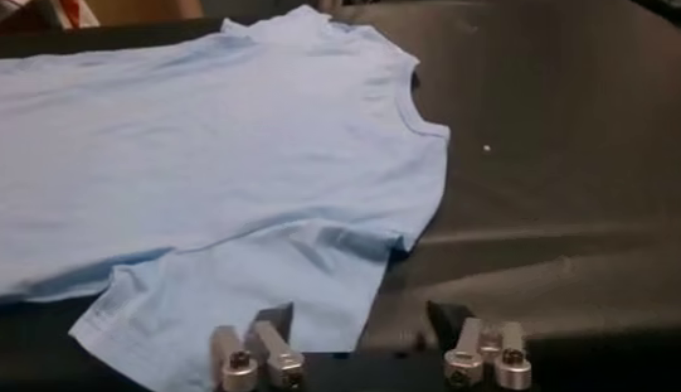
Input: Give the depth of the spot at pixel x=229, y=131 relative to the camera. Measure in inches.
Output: 16.4 inches.
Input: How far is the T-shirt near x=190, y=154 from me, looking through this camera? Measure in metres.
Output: 0.393 metres.
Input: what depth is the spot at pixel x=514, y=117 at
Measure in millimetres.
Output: 408 millimetres.
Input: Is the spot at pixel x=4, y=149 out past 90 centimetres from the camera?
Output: No.
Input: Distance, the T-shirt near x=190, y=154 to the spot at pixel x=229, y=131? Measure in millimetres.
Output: 46 millimetres.
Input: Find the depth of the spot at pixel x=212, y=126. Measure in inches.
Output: 16.8 inches.
